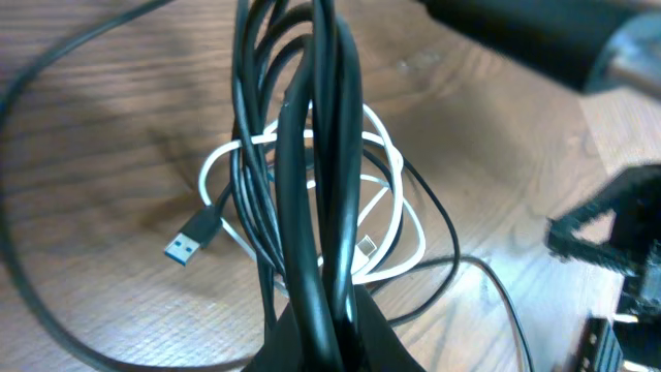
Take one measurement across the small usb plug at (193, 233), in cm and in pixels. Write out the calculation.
Real size ≈ 1.4 cm
Edge pixels: (184, 225), (206, 245)
Size in the image = √((206 − 184)² + (245 − 225)²) = 30 px
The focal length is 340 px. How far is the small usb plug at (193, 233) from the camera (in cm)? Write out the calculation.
Depth = focal length × real size / size in the image = 340 × 1.4 / 30 = 15.9 cm
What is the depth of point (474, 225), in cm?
36.5
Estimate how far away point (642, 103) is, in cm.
62.9
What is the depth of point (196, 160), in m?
0.198
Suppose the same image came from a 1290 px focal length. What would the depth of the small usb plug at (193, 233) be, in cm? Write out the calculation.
Depth = focal length × real size / size in the image = 1290 × 1.4 / 30 = 60.2 cm
